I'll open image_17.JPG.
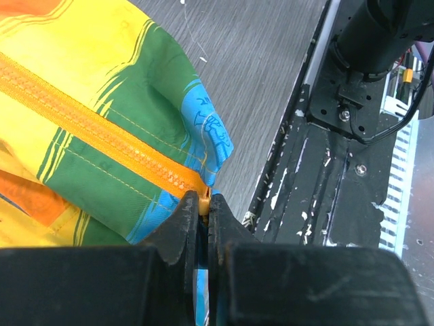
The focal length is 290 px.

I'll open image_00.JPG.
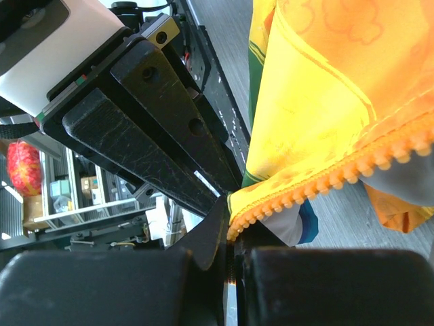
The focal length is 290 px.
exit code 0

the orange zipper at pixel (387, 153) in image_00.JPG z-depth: 7.3 cm
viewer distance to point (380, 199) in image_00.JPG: 14.5 cm
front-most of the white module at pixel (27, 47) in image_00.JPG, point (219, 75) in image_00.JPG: the white module at pixel (27, 47) in image_00.JPG
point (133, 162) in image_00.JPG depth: 13.8 cm
